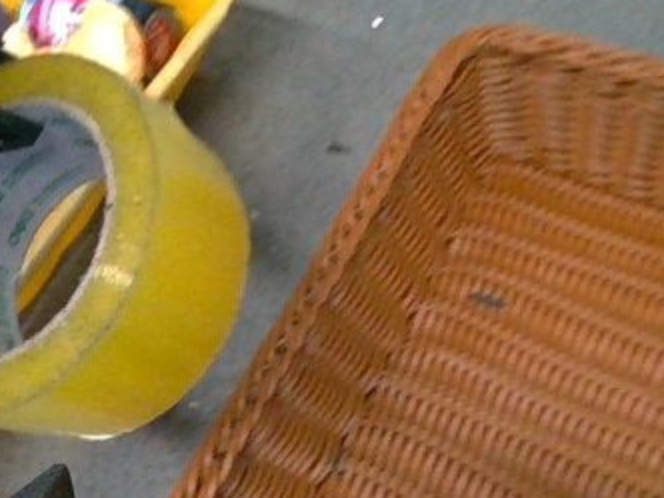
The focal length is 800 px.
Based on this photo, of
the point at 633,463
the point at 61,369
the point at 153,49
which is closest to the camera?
the point at 61,369

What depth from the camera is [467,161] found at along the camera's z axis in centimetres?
40.6

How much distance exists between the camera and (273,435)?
310 mm

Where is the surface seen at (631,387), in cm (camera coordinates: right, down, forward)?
(13.1, 6.1, 34.7)

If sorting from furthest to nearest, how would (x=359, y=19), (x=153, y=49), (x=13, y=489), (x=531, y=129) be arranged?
(x=359, y=19) > (x=153, y=49) > (x=531, y=129) > (x=13, y=489)

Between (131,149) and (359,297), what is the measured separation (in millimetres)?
152

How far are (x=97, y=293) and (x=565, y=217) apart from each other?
0.263 metres

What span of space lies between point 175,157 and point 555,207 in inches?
9.27

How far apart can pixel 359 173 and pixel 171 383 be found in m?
0.232

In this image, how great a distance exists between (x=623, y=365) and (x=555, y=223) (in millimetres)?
80

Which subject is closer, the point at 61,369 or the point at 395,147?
the point at 61,369

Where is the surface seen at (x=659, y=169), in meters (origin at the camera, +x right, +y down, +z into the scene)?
(0.158, -0.038, 0.389)

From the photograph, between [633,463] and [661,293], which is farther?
[661,293]

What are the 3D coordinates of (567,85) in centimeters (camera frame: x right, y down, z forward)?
(11.2, -7.8, 38.8)

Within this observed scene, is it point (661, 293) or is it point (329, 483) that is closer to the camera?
point (329, 483)

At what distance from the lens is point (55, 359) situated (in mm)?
200

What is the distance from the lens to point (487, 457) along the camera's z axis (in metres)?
0.335

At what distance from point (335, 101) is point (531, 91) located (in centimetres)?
12.0

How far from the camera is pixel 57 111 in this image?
235 millimetres

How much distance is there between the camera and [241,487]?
29.8 centimetres

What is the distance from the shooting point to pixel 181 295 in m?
0.216

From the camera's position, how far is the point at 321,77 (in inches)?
18.91

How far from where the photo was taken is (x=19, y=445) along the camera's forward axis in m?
0.369
